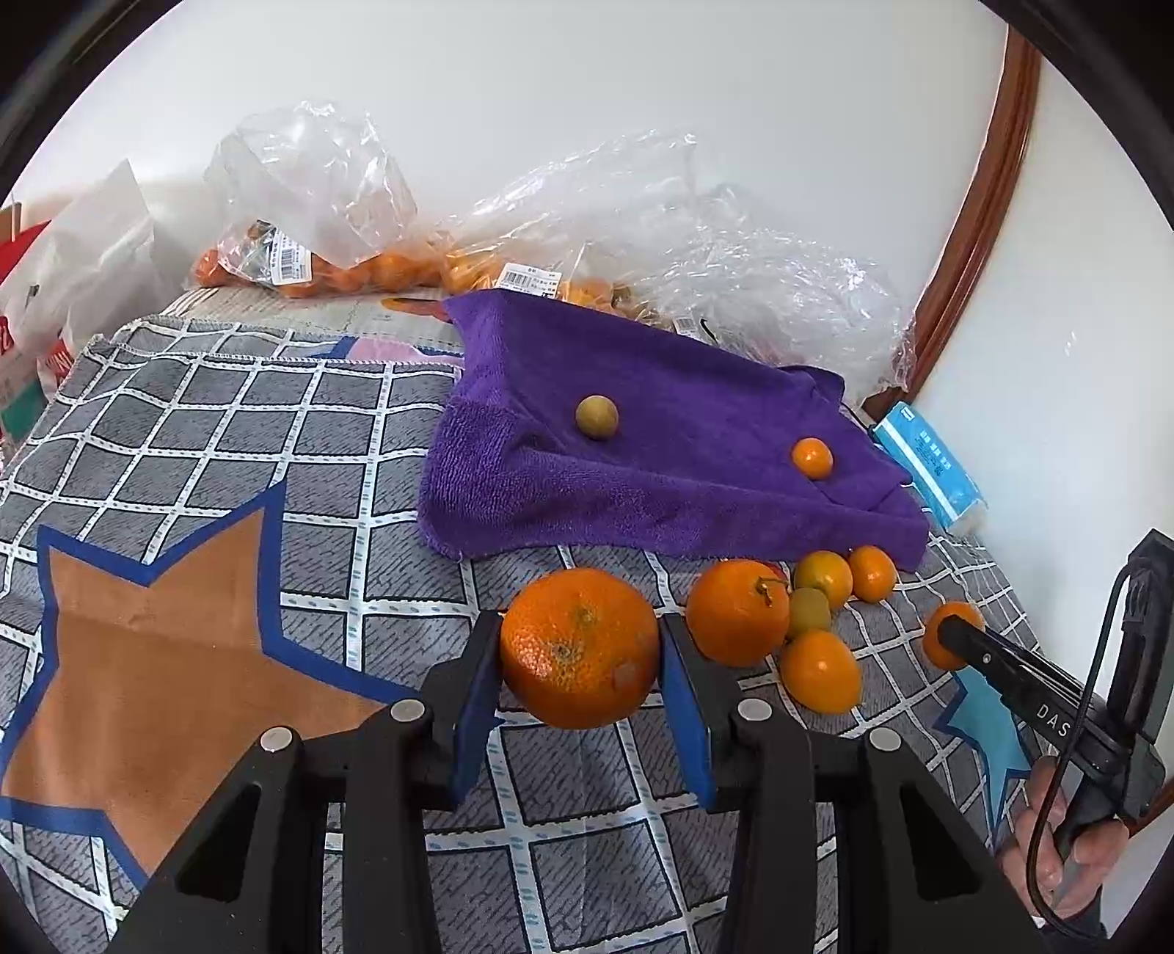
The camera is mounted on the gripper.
Would pulling the checked cloth at (221, 441) to the right bring it closer to the centre of the photo?
1) yes
2) no
Answer: 1)
If the robot kept only the left half of the image, would the part of the checked cloth at (221, 441) still be visible?
1) yes
2) no
Answer: 1)
